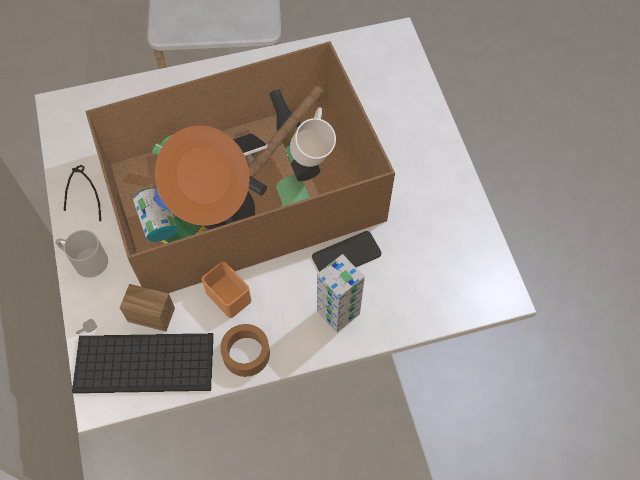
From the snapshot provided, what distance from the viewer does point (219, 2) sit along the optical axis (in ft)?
8.555

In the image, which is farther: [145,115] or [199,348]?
[145,115]

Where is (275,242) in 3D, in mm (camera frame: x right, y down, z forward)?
(-102, 6, 1783)

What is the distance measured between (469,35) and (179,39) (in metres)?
1.238

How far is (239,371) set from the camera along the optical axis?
1.687 metres

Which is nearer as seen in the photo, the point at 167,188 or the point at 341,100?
the point at 167,188

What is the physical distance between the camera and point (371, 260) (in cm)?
184.7

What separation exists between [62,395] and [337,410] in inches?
32.90

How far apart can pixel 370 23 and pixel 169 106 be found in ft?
5.039

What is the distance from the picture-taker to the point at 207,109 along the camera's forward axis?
192.2 centimetres

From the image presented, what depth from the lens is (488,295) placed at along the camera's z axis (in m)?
1.810

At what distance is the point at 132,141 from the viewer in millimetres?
1923

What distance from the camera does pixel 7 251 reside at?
2.106m

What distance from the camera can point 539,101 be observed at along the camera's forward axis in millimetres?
2993

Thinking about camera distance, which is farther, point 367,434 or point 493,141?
point 493,141

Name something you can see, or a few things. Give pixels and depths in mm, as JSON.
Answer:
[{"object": "plate", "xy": [202, 175], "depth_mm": 1719}, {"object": "mug", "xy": [313, 141], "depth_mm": 1806}]

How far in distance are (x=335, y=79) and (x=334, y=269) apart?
555 mm

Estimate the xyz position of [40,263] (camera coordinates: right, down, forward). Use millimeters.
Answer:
(-880, 74, 2448)
